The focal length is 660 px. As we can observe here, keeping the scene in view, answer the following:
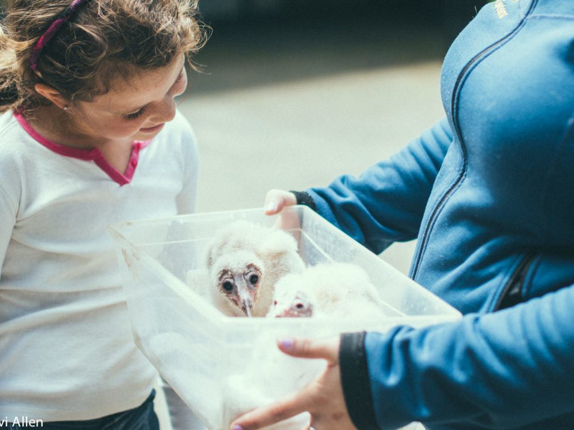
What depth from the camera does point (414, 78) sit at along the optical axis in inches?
177

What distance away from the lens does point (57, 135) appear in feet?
3.61

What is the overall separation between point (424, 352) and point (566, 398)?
0.15 meters

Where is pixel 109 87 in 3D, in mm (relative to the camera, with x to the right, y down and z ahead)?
(-279, -201, 1044)

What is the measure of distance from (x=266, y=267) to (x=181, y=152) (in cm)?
30

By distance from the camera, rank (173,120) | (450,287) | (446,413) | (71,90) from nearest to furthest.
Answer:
1. (446,413)
2. (450,287)
3. (71,90)
4. (173,120)

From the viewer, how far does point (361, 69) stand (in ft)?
15.3

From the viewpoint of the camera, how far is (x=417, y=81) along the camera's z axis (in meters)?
4.43

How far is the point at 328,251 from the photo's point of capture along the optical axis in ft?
3.84

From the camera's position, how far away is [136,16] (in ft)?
3.41

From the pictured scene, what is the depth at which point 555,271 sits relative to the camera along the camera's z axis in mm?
773

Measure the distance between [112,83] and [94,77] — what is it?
3 cm

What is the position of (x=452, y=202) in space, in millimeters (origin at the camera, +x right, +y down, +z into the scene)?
(223, -17, 891)

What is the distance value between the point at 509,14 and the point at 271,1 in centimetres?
510

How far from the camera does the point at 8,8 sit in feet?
3.55

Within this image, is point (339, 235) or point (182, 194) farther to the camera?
point (182, 194)

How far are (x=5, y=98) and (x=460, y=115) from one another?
2.47 feet

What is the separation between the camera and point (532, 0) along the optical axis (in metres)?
0.81

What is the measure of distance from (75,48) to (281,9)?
5.03m

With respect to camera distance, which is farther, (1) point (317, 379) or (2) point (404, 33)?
(2) point (404, 33)

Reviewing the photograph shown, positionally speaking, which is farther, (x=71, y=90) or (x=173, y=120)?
(x=173, y=120)

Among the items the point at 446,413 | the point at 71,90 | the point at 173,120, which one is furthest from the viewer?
the point at 173,120

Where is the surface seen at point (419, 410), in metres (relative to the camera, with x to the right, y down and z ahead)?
(0.14, 0.21, 0.72)
